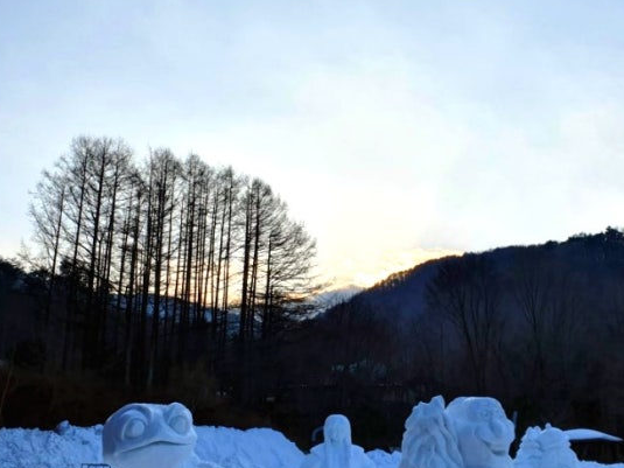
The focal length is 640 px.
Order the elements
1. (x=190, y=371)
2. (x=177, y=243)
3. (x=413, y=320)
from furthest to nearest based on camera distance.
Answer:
1. (x=413, y=320)
2. (x=177, y=243)
3. (x=190, y=371)

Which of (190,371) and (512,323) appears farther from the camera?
(512,323)

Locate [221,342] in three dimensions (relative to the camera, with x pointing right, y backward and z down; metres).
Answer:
(-3.80, -26.77, 4.53)

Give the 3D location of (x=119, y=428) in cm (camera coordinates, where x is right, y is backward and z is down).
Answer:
(-205, -681, 208)

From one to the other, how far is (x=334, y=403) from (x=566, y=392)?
36.3ft

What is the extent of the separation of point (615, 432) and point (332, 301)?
48.1ft

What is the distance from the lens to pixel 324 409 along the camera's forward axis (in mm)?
26937

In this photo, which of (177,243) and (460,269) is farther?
(460,269)

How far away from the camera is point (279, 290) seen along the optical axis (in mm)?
29097

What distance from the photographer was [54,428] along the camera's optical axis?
1685cm

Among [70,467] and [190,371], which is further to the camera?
[190,371]

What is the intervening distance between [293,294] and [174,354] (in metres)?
6.61

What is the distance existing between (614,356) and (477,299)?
676 cm

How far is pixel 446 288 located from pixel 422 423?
24728 mm

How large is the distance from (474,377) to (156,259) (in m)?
16.6

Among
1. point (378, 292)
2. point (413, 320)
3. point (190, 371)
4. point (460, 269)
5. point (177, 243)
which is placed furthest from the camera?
point (378, 292)

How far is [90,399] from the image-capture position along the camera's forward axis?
1820 centimetres

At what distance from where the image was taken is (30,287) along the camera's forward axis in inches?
869

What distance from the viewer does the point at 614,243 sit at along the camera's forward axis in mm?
47489

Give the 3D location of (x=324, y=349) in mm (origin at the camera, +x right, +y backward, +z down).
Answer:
(588, -29825, 5348)

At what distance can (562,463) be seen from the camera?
13298 mm

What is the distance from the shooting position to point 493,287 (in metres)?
33.0

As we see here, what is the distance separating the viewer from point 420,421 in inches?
382
